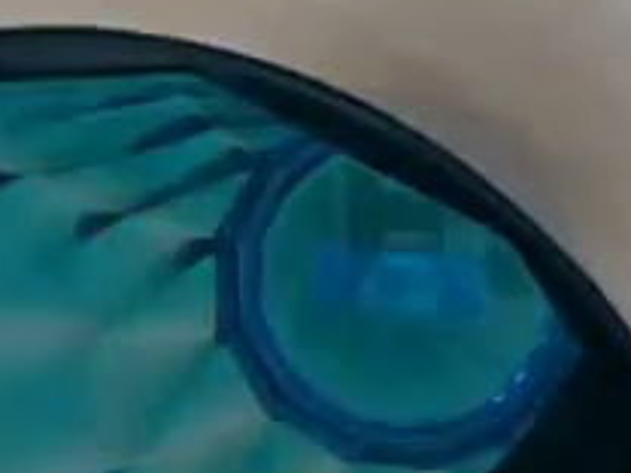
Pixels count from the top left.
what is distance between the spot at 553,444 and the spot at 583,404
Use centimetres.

1.0 cm

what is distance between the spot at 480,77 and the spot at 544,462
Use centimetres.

12.2 cm

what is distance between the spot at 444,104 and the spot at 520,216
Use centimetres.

3.4 cm

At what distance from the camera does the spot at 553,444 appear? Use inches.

3.1 in

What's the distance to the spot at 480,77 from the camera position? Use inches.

7.3 in

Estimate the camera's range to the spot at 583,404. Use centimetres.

8.7 cm

